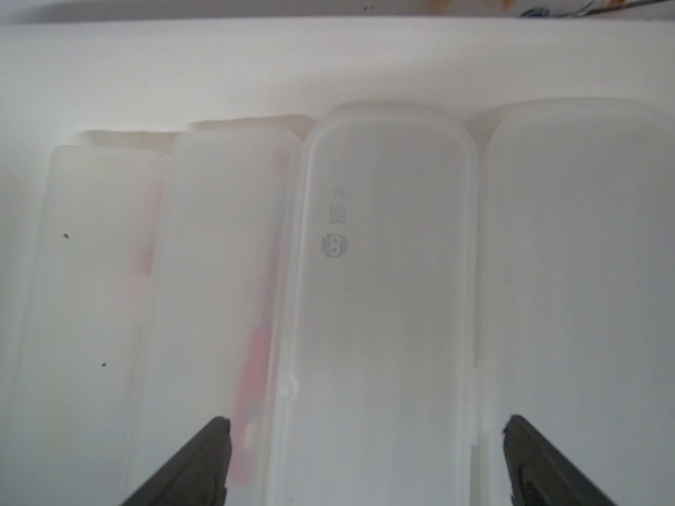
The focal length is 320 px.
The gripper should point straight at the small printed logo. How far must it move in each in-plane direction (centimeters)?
left by 1.4 / up by 3.4
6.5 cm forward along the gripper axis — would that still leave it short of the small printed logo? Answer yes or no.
no
